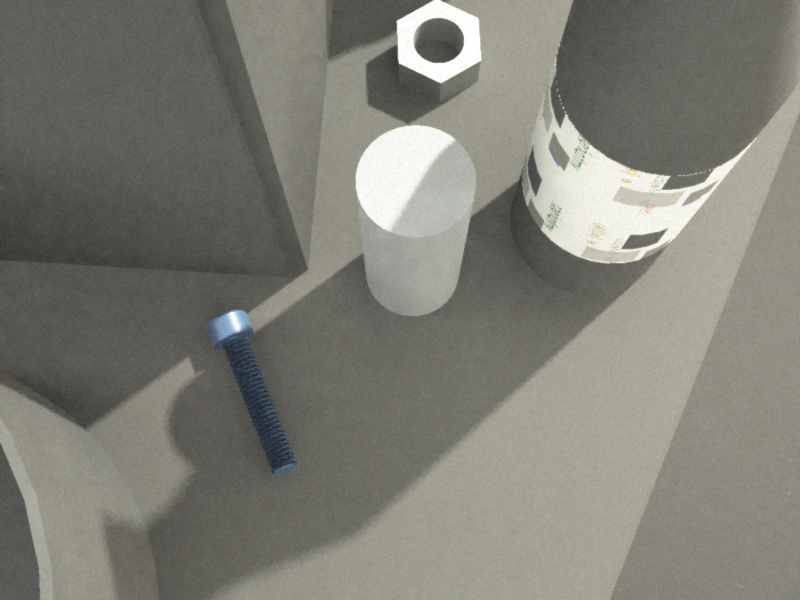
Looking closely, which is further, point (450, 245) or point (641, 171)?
point (450, 245)

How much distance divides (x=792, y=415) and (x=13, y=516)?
1.050 m

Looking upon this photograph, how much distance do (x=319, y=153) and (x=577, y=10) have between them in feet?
0.535

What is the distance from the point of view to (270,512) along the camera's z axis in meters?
0.346

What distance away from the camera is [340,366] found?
0.361 m

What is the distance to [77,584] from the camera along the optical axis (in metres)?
0.248

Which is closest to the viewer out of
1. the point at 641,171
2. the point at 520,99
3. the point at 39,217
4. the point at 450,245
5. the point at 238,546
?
the point at 641,171

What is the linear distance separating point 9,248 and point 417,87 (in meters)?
0.168

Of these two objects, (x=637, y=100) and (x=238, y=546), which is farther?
(x=238, y=546)

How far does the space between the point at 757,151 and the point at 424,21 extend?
0.467ft

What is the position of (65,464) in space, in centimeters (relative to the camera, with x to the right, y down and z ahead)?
(-9.6, 4.7, 27.6)

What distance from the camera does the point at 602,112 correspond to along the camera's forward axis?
24.3 cm

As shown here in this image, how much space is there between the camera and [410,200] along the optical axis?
28.3cm

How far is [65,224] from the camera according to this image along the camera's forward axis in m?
0.327

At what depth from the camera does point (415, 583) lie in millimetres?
339

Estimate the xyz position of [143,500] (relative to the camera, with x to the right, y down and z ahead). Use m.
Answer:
(-0.092, 0.072, 0.347)

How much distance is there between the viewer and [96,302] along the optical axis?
1.206 feet

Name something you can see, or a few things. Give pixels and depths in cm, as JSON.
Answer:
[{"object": "cylinder", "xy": [414, 217], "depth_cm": 28.2}]
